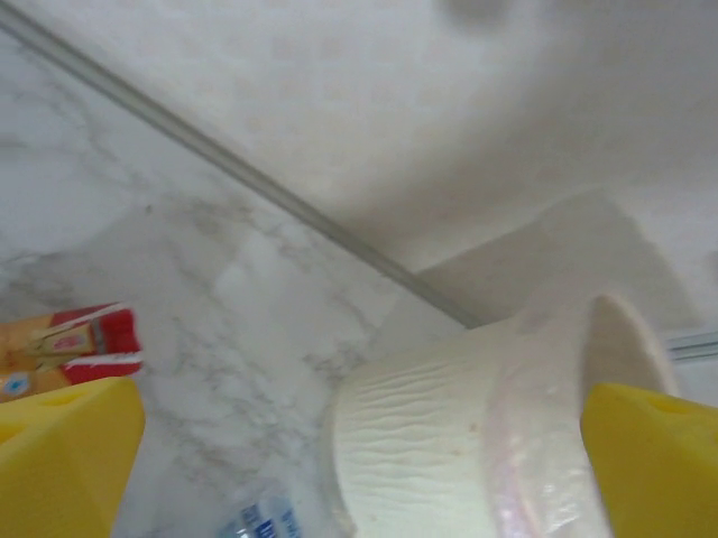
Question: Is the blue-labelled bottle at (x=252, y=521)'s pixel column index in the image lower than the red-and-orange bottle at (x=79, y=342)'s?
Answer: no

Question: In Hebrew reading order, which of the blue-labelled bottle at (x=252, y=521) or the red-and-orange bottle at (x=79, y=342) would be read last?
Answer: the red-and-orange bottle

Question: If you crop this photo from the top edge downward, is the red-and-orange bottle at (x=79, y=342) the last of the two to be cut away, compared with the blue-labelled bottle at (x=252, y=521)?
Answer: no

